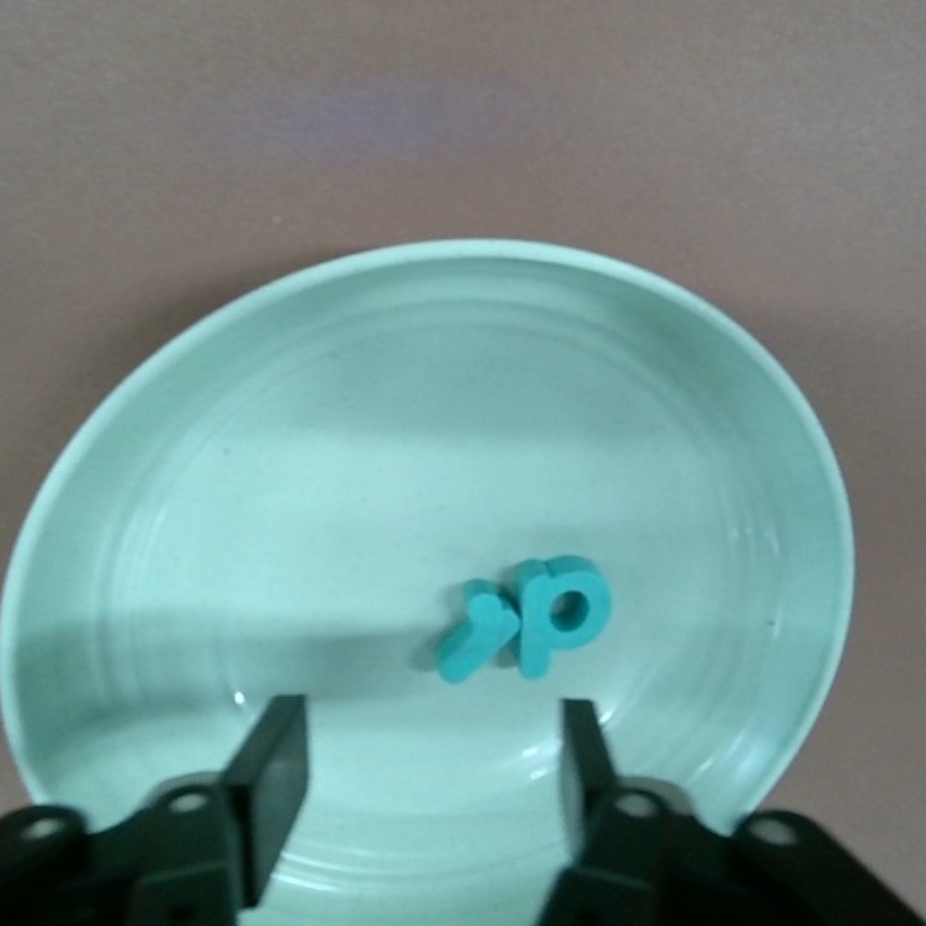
What 3D move, in the hand's own frame, puts the fingertips on the green plate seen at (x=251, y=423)? left: 4.1 cm, up: 6.9 cm, forward: 1.0 cm
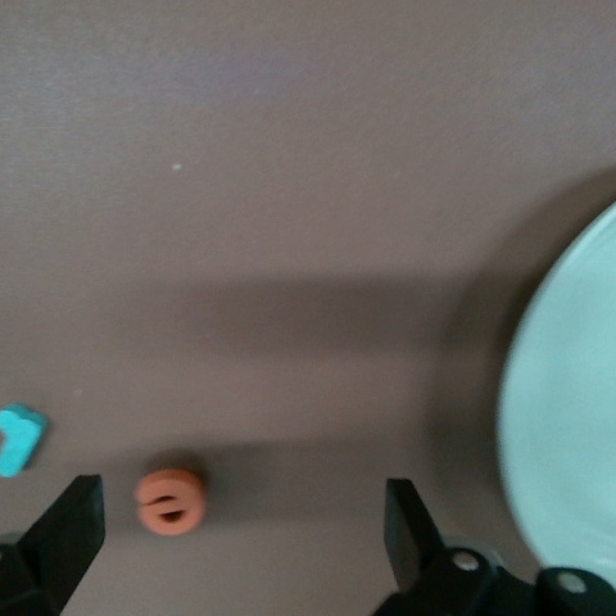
What 3D move, in the hand's own frame, puts the fingertips on the green plate seen at (x=599, y=424)? right: 14.6 cm, up: 0.6 cm, forward: 4.4 cm
